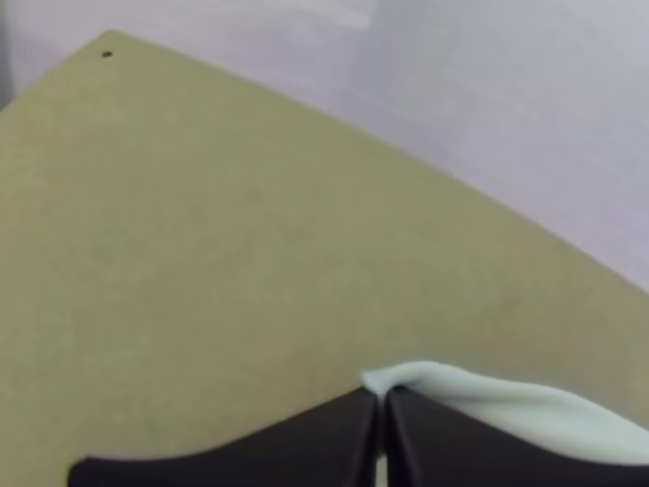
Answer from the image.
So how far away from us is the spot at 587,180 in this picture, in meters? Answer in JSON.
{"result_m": 0.342}
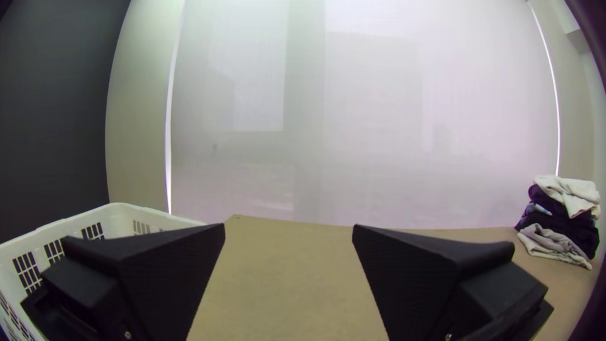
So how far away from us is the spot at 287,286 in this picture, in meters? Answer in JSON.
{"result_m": 0.273}
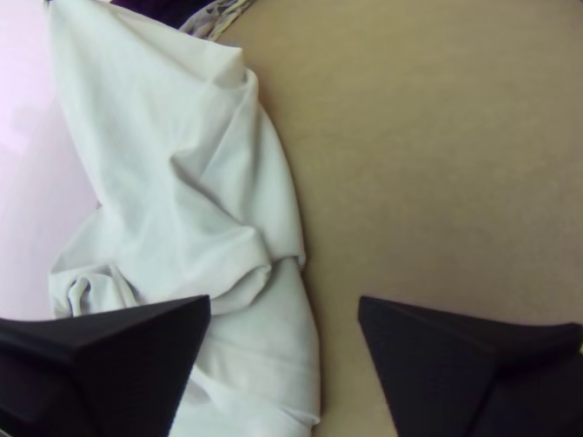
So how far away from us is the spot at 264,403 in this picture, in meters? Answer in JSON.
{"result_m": 0.160}
